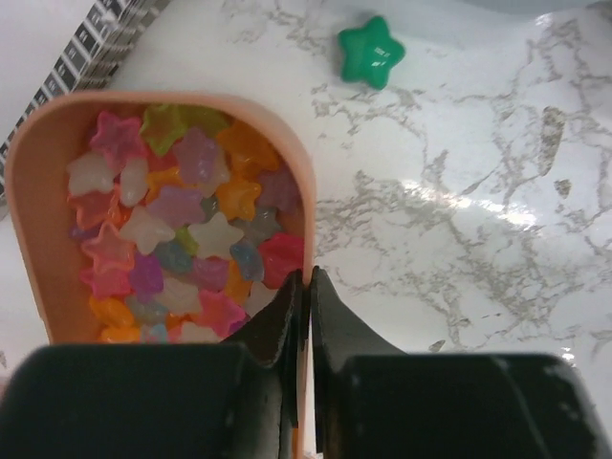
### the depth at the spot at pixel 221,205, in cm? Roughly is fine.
approximately 15 centimetres

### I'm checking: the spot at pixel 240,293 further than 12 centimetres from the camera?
yes

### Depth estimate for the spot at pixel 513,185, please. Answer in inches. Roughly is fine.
approximately 6 inches

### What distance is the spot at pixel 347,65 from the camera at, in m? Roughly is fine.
approximately 0.13 metres

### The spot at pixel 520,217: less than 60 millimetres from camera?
no

